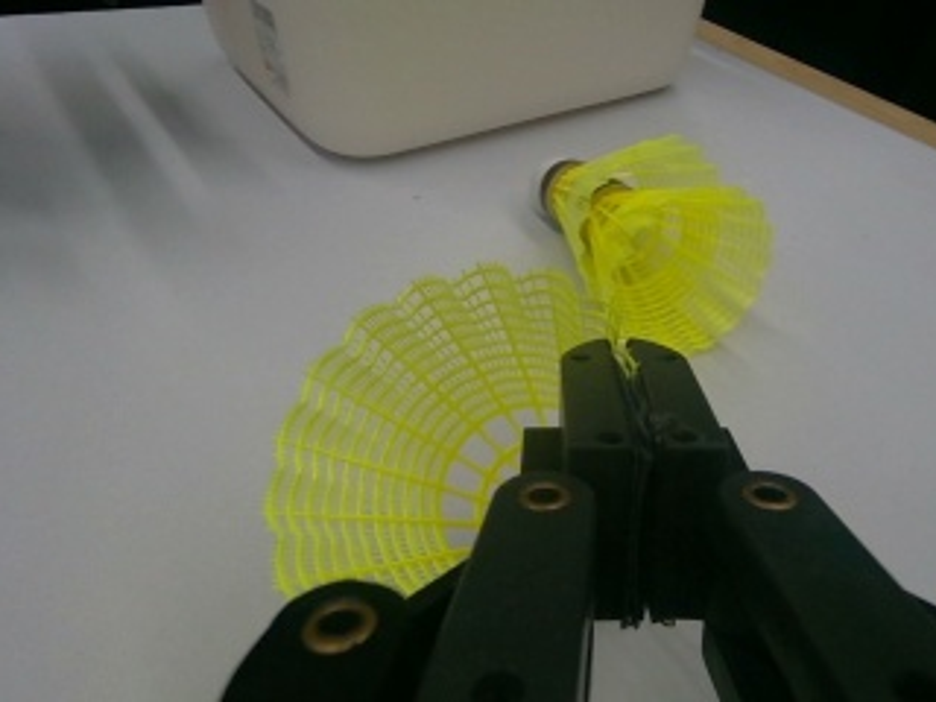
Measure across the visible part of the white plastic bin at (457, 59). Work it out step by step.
True size ≈ 24.0 cm
Edges: (244, 78), (677, 78)
Size in pixels = 677 - 244 = 433 px
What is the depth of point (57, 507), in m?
0.162
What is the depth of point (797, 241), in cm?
29.0
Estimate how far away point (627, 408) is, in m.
0.092
